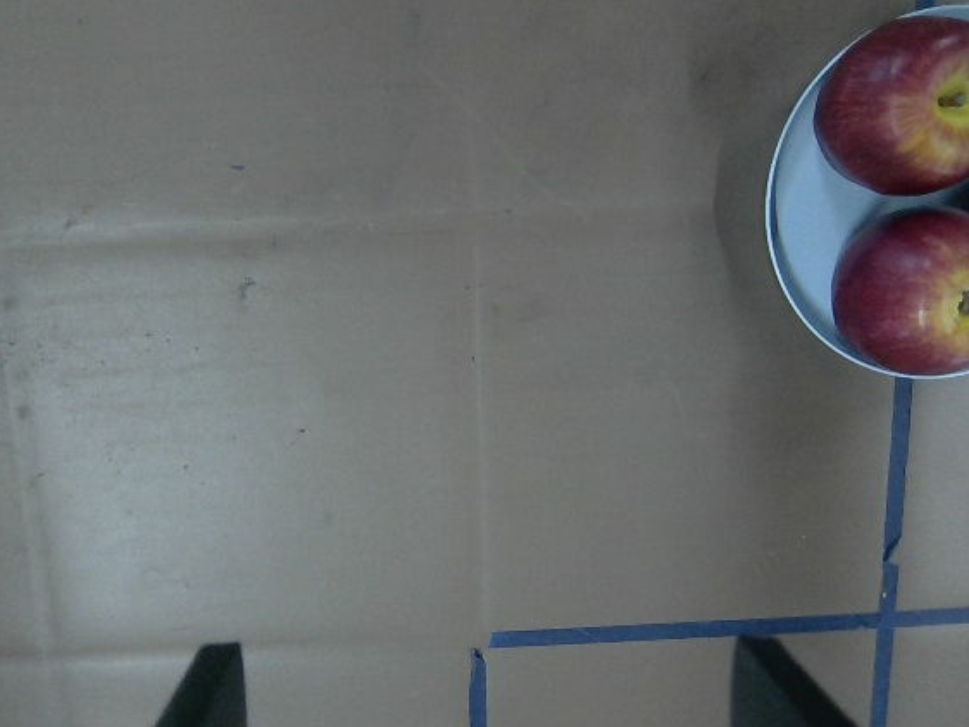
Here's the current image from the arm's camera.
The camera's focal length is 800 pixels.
what correction lines the end effector up with the apple at pixel x=893, y=104? horizontal and vertical
Round it. Write numbers in words.
=> Right: nineteen centimetres and up: fifteen centimetres.
what correction lines the end effector up with the plate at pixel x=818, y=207? horizontal and vertical
Round it. Write numbers in words.
=> Right: nineteen centimetres and up: twelve centimetres.
What depth does the camera see the plate at? Round it. Write numbers in words.
=> Forty-one centimetres.
From the fingertips, how far forward (along the gripper axis) is the apple at pixel x=893, y=104? Round it. Write numbers in words.
=> Twenty centimetres.
